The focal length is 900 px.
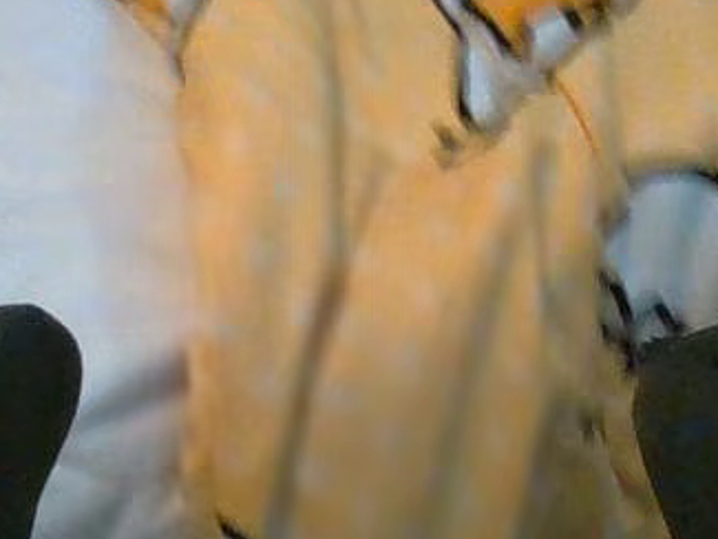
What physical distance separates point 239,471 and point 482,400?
3.94 inches

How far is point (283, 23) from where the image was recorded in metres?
0.371

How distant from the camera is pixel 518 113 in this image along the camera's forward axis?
38.0cm

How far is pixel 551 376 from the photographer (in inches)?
14.26

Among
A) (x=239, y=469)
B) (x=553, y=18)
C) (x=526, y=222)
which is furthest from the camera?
(x=553, y=18)

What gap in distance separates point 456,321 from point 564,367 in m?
0.053

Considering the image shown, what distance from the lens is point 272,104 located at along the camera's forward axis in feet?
1.118

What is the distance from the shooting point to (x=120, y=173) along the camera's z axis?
40.9cm

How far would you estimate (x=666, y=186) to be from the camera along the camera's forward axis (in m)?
0.401

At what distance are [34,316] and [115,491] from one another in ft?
0.861

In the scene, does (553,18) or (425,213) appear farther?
(553,18)

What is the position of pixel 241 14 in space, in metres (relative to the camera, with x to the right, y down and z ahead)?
(-0.048, -0.102, 0.368)

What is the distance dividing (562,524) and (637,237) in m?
0.131

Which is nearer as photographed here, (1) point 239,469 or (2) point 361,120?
(1) point 239,469

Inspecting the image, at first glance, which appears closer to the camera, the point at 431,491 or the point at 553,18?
the point at 431,491

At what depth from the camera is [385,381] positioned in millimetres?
332

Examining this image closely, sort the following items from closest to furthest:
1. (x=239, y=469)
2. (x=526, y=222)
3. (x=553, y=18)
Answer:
(x=239, y=469)
(x=526, y=222)
(x=553, y=18)

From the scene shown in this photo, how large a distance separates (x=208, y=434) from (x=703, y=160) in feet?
0.803

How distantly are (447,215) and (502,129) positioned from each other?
1.82 inches

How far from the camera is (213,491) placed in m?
0.307

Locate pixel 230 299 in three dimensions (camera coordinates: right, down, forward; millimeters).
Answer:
(-43, 11, 305)

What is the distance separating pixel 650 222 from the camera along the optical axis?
40.4 centimetres

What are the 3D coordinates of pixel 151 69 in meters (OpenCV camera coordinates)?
(-0.106, -0.101, 0.462)
